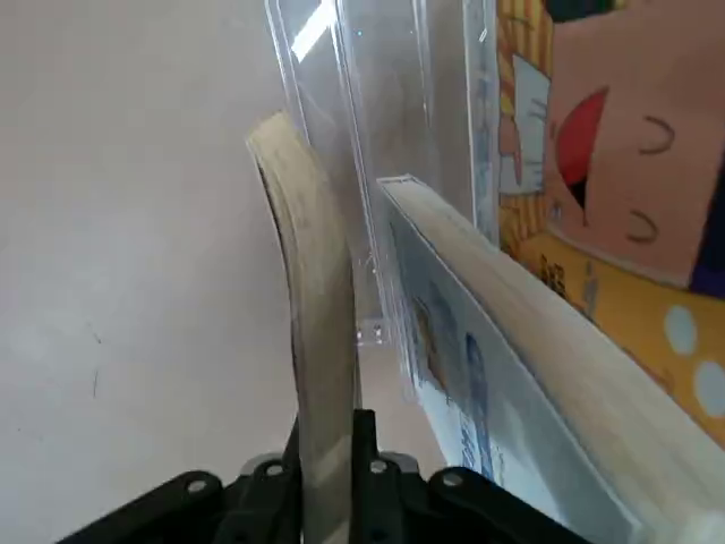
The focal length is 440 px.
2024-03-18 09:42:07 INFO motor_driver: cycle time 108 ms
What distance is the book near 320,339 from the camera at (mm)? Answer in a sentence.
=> It's about 125 mm away.
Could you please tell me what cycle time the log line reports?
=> The log line reports a cycle time of 108 ms.
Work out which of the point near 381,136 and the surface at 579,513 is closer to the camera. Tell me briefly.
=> The surface at 579,513, it seems.
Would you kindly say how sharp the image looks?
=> Somewhat soft and slightly blurry
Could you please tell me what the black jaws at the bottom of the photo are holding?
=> A book
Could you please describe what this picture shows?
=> A black gripper holds a book upright above a pale surface, next to a clear plastic holder, another book and a colourful cartoon illustration.
